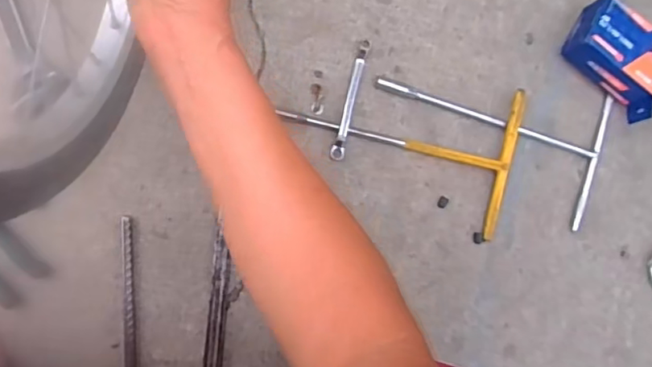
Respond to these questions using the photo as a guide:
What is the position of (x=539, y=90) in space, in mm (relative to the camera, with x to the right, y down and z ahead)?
(259, -113, 682)

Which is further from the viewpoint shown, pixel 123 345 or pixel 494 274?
pixel 494 274

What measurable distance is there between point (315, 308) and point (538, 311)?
448 millimetres

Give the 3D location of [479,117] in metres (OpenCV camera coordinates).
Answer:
(0.180, -0.077, 0.659)

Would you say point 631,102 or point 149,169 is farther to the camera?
point 631,102

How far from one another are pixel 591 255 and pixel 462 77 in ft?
0.900

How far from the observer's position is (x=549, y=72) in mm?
677

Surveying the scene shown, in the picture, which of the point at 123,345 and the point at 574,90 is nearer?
the point at 123,345

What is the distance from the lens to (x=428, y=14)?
2.136 feet

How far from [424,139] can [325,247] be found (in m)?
0.349

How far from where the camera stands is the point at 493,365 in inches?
26.27

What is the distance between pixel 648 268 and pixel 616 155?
14.9 centimetres

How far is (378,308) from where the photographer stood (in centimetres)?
32.3

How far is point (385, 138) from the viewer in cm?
62.8

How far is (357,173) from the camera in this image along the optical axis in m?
0.640

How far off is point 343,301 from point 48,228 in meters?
0.385

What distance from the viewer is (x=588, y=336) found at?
0.697 metres

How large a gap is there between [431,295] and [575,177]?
227mm

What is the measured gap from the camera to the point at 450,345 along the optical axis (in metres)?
0.665

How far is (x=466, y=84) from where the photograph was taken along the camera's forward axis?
0.667 m

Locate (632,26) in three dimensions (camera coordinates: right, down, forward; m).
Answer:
(0.352, -0.180, 0.645)
